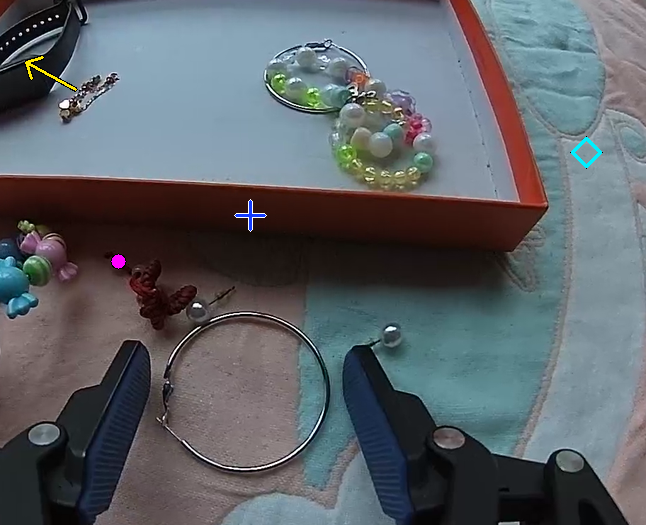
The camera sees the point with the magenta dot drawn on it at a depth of 140mm.
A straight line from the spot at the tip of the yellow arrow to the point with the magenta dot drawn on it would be 122mm long.
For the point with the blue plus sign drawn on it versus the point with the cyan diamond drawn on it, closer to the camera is the point with the blue plus sign drawn on it.
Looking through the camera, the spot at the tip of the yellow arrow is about 159mm away.
